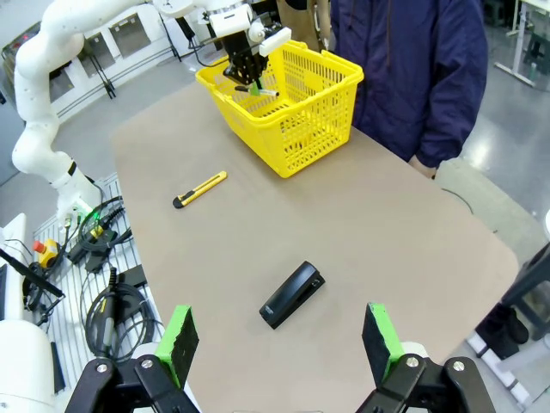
- the surface at 69,27 range from camera: 1.7 feet
- farther target (the surface at 86,90, the surface at 168,319): The surface at 86,90
- the stapler located at 293,295 distance to camera: 1.5 feet
- camera range to the surface at 15,190: 9.7 feet
